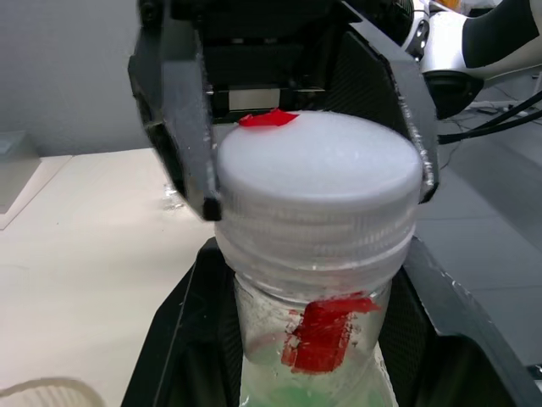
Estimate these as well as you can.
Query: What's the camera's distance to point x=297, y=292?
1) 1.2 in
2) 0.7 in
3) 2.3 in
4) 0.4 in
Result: 3
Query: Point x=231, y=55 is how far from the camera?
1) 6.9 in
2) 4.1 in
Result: 2
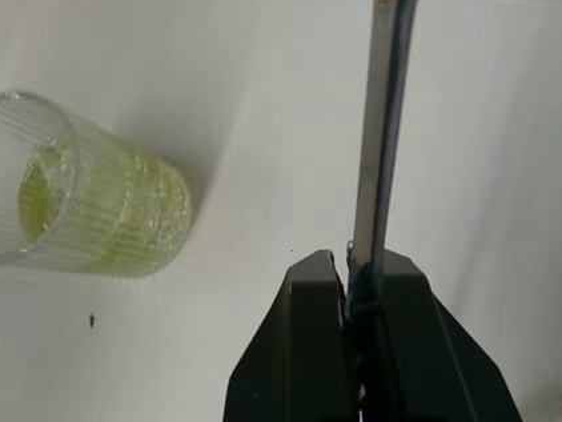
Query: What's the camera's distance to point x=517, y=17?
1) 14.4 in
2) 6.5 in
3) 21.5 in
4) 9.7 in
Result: 4
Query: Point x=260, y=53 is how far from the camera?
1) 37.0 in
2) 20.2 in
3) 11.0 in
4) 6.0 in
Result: 3
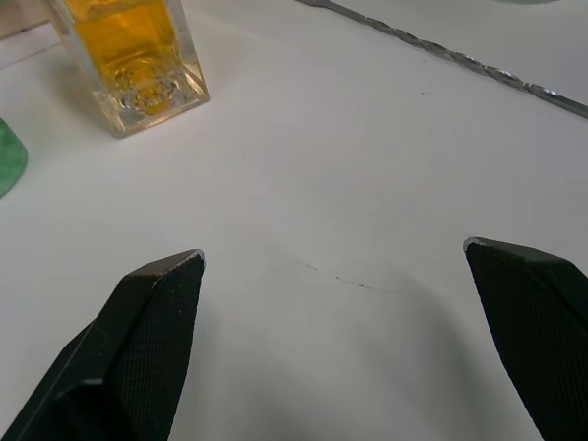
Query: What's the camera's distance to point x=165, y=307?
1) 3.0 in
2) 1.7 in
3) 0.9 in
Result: 1
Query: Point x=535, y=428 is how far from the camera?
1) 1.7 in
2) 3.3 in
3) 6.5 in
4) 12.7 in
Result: 2
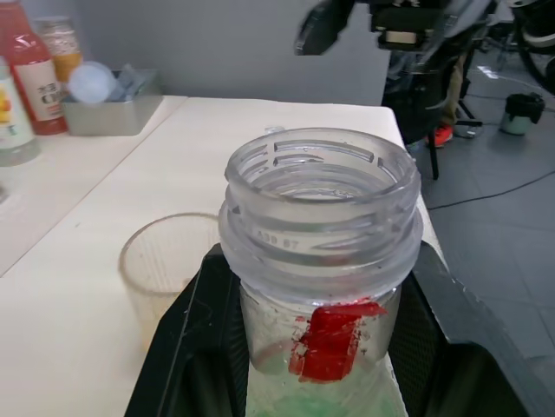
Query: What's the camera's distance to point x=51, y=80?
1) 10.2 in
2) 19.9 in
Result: 2
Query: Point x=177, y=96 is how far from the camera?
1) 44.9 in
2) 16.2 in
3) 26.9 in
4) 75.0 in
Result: 3
